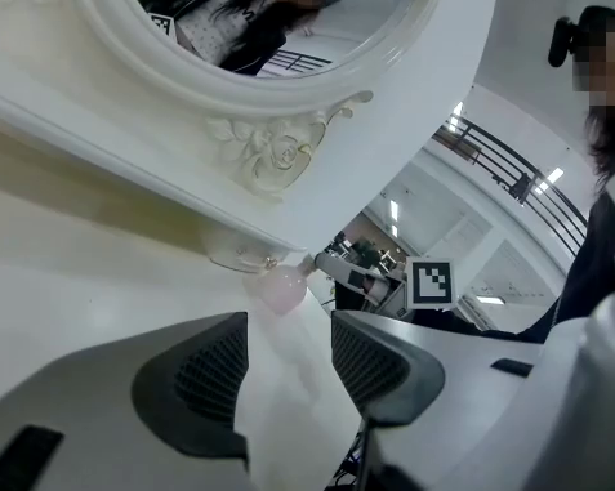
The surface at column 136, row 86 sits 0.12 m from the camera.
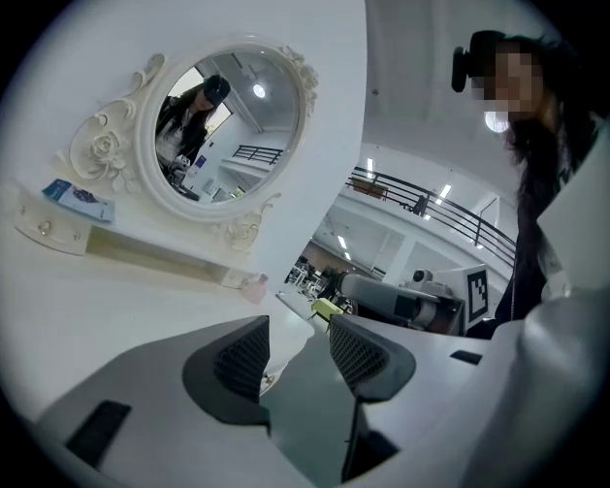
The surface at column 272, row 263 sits 0.83 m from the camera.
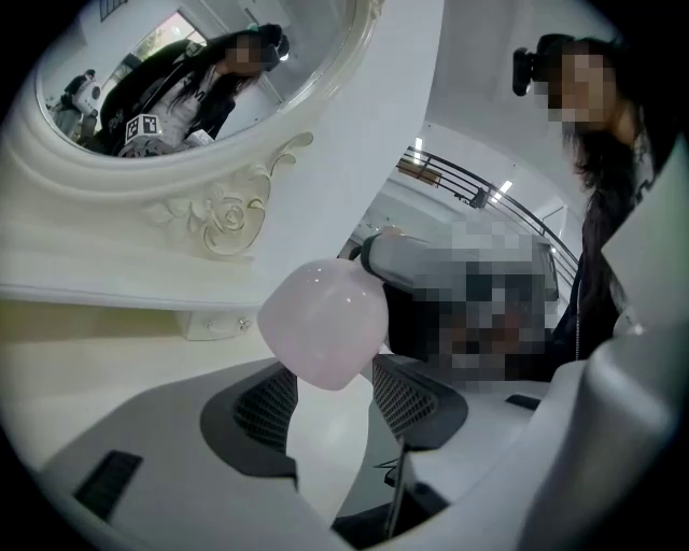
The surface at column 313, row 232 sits 0.52 m from the camera.
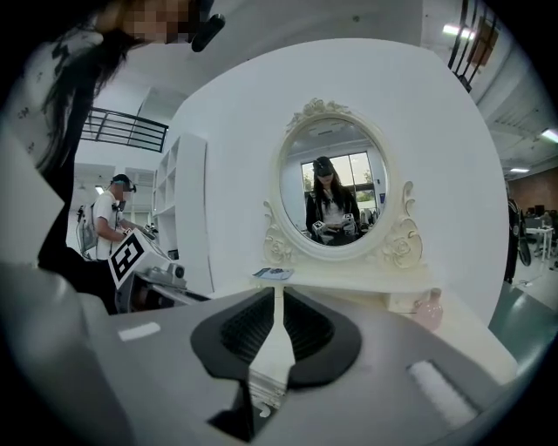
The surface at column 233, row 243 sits 0.79 m from the camera.
